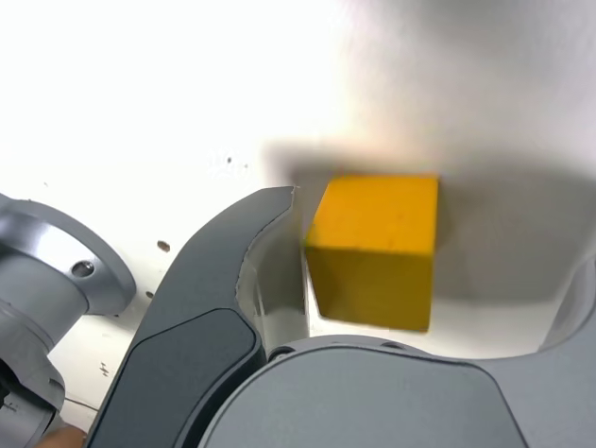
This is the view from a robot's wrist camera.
Is the surface at x=570, y=33 nearer than 20 cm to the camera or not?
Answer: yes
Estimate how far from the lens the surface at x=33, y=49 is. Tell me briefly.
Answer: Maybe 15.2 cm.
Estimate the distance between the camera and the surface at x=493, y=310. Tell me briefly.
Answer: Depth: 16.8 cm.
